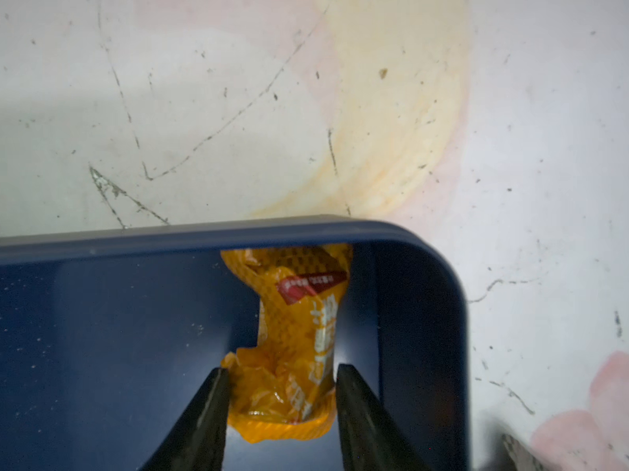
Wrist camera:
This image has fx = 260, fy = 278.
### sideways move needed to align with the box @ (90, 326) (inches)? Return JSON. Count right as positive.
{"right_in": -3.3}

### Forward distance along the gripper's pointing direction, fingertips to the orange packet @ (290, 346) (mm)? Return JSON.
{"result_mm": 9}

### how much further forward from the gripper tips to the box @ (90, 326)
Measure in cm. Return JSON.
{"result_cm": 2.3}

